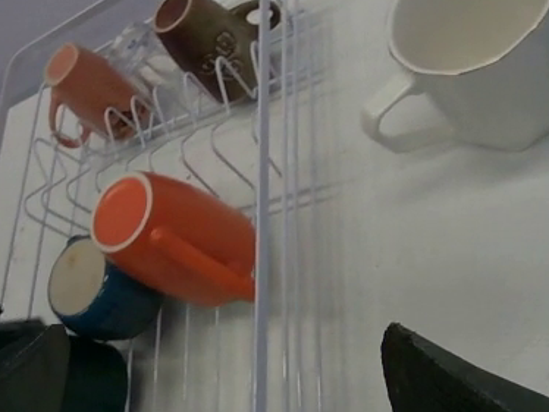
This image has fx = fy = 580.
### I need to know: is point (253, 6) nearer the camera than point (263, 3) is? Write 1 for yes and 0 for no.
0

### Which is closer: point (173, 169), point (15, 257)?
point (173, 169)

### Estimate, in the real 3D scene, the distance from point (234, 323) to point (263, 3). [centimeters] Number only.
23.3

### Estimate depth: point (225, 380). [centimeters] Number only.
42.7

